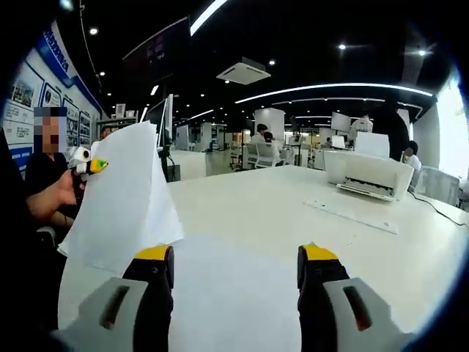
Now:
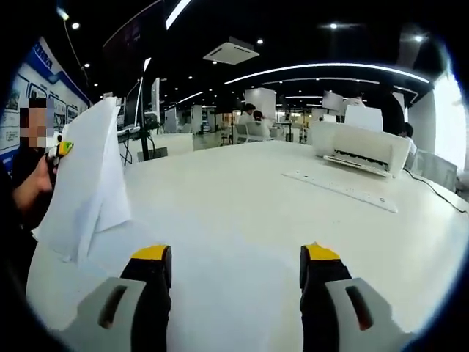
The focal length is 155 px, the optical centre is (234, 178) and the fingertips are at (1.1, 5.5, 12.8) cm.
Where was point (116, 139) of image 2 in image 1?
[158, 165]
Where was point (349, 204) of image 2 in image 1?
[359, 229]
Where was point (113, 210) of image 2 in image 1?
[158, 232]
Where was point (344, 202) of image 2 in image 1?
[354, 227]
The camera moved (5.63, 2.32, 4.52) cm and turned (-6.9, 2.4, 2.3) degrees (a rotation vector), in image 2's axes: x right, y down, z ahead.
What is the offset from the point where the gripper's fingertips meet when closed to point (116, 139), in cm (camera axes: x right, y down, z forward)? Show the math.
In image 1: (158, 165)
Lens distortion: too large to triangulate
Depth by eye ≈ 19.5 cm
Right of the camera ≈ -19.7 cm
Down from the camera ≈ -6.5 cm
Offset = (right, down, depth) - fingertips = (-19.7, -6.5, 19.5) - (1.1, 5.5, 12.8) = (-20.8, -12.0, 6.7) cm
Between the fingers? no
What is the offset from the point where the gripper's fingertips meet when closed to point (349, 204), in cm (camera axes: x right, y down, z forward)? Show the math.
In image 1: (359, 229)
Lens distortion: too large to triangulate
Depth by eye ≈ 22.2 cm
Right of the camera ≈ 20.9 cm
Down from the camera ≈ 4.6 cm
Offset = (right, down, depth) - fingertips = (20.9, 4.6, 22.2) - (1.1, 5.5, 12.8) = (19.8, -0.9, 9.4) cm
Between the fingers? no
